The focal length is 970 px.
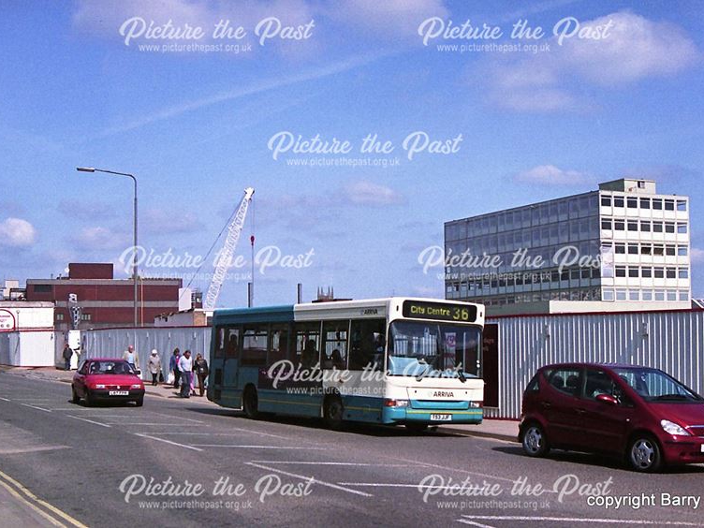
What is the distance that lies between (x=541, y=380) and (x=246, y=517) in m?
7.81

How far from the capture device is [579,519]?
10.4 meters

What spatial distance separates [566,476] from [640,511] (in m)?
3.31

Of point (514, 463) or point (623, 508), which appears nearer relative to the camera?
point (623, 508)

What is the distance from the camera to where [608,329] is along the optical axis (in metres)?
22.6

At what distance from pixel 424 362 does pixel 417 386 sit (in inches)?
23.9

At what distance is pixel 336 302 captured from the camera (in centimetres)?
2262

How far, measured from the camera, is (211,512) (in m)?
11.2

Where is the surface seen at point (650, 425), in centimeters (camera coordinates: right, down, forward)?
(452, 245, 1456)

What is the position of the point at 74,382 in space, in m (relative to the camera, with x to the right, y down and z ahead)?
(-9.17, 3.92, 32.05)

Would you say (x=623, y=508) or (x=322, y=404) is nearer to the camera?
(x=623, y=508)

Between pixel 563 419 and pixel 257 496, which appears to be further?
pixel 563 419

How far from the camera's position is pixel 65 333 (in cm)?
6889

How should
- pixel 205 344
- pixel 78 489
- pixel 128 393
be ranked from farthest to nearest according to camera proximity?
pixel 205 344 > pixel 128 393 > pixel 78 489

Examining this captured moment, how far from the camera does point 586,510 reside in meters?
11.1

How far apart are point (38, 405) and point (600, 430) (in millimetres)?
20784

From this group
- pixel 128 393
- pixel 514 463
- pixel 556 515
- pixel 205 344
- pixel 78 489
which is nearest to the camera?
pixel 556 515

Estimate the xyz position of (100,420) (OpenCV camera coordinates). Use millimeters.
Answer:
(-6407, 4000, 24712)

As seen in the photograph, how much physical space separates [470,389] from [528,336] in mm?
4233

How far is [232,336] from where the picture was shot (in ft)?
88.7

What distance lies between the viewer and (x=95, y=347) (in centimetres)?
5646

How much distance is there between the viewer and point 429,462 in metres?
15.9

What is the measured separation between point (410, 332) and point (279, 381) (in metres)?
5.01
